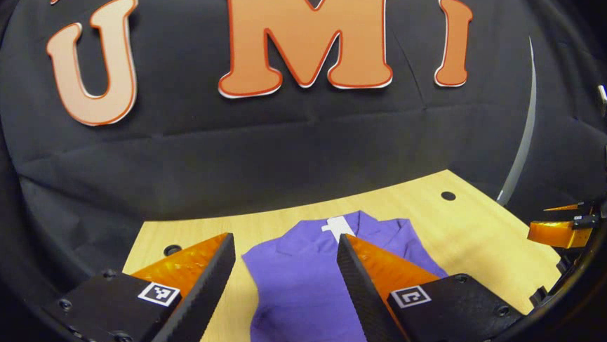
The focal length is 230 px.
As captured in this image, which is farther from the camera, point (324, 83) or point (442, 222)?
point (442, 222)

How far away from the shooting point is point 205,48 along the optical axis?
1.034 feet

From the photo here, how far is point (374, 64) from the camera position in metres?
0.39

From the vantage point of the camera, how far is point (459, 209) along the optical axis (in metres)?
0.58

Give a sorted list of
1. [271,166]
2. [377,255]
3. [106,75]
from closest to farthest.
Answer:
[377,255] → [106,75] → [271,166]

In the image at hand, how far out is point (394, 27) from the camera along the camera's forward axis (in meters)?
0.35

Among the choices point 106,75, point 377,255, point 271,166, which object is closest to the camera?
point 377,255

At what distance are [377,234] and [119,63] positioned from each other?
0.75m

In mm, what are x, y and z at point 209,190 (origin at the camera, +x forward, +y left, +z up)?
(558, 248, -63)

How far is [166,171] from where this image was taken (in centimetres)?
47.7

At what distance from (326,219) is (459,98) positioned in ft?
1.97

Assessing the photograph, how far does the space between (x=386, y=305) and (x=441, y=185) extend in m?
0.78

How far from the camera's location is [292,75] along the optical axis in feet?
1.27

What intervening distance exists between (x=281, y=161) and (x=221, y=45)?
0.33m

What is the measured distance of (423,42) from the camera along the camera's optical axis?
391 millimetres

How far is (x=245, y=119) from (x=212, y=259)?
387 millimetres

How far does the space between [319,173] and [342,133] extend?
0.14 metres

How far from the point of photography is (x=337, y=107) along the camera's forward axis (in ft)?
1.54

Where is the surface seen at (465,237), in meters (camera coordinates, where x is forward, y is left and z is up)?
(0.474, -0.446, -0.219)

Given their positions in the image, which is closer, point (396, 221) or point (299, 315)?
point (299, 315)

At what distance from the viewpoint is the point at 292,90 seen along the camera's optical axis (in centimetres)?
41.7

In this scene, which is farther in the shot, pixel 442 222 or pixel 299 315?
pixel 442 222

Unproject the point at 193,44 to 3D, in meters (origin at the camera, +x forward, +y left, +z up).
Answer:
(0.304, 0.194, 0.252)
